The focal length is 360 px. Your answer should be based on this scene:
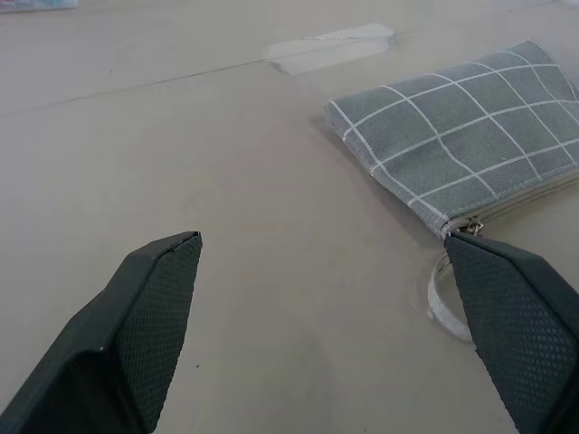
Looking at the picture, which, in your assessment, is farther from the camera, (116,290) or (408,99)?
(408,99)

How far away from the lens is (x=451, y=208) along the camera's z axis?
19.5cm

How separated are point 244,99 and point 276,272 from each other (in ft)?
0.55

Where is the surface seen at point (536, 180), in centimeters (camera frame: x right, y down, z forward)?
(15.6, -2.4, 22.3)

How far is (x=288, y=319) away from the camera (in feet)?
0.52

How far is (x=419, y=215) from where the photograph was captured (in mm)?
199

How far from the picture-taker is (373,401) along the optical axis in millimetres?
139

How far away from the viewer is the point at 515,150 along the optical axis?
229 millimetres

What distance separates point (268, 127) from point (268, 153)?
31mm

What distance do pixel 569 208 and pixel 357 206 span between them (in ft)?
0.47

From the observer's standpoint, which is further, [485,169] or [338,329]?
[485,169]

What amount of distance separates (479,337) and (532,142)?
8.22 inches

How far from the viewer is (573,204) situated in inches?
9.20

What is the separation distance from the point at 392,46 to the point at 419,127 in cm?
19.7

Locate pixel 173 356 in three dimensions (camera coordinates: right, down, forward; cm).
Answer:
(-2.6, 3.1, 7.9)

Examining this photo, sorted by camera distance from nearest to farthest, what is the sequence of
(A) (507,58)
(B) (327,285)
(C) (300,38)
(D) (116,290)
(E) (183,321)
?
(D) (116,290) < (E) (183,321) < (B) (327,285) < (A) (507,58) < (C) (300,38)

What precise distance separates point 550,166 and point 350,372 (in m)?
0.20

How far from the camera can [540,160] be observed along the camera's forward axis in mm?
231

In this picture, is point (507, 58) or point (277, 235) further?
point (507, 58)

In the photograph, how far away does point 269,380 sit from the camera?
0.14 meters

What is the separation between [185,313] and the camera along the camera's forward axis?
87 millimetres

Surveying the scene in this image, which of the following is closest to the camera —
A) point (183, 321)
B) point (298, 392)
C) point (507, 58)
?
point (183, 321)

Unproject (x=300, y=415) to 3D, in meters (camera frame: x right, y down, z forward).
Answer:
(0.004, 0.074, 0.132)
